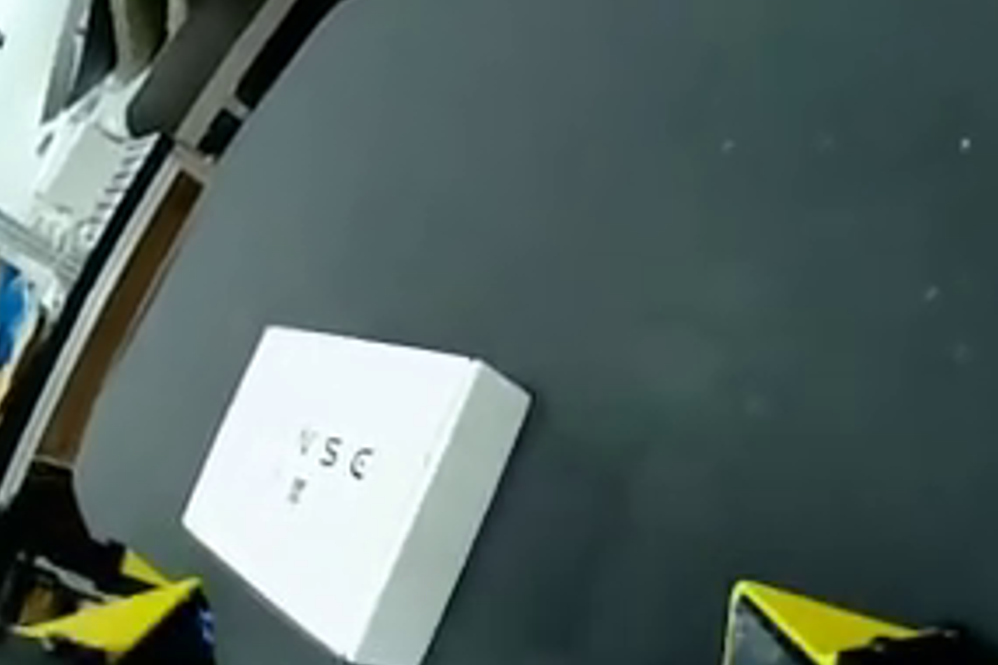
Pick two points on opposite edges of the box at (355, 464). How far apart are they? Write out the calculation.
Physical size ≈ 14.8 cm
Endpoints: (289, 619), (405, 348)
Apparent size = √((405 − 289)² + (619 − 348)²) = 295 px
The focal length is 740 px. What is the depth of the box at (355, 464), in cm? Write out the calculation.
Distance from the camera = focal length × physical size ÷ apparent size = 740 × 14.8 ÷ 295 = 37.1 cm
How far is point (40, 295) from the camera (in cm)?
154.2
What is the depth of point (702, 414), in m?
0.281
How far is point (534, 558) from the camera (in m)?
0.303
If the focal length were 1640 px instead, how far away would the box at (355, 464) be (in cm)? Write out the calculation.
Distance from the camera = focal length × physical size ÷ apparent size = 1640 × 14.8 ÷ 295 = 82.3 cm
